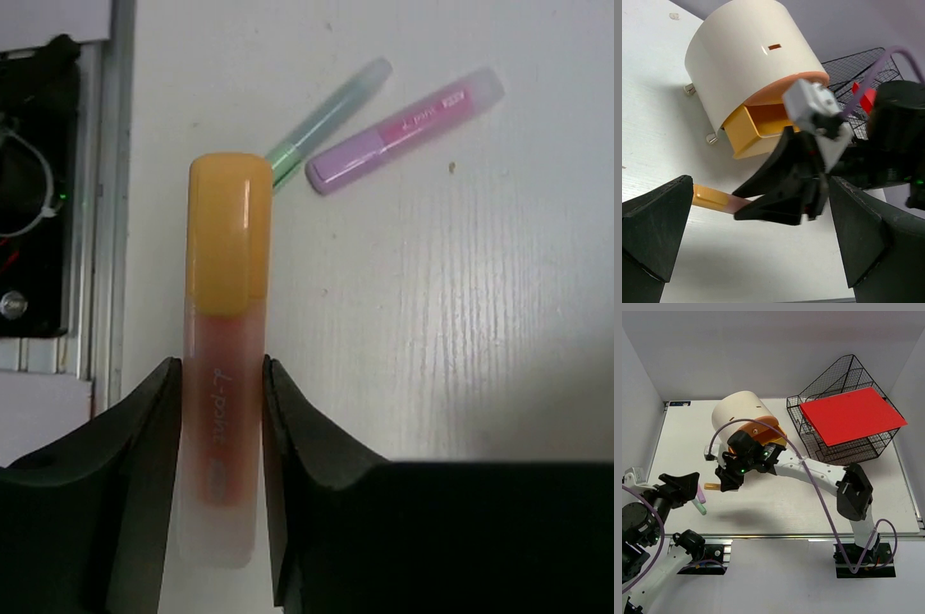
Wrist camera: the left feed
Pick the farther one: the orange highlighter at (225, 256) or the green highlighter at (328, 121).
green highlighter
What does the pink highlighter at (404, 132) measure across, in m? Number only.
0.022
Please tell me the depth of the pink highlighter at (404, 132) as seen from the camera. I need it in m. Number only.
0.291
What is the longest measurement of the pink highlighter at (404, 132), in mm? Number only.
121
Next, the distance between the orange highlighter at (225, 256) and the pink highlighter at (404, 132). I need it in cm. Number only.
20.8
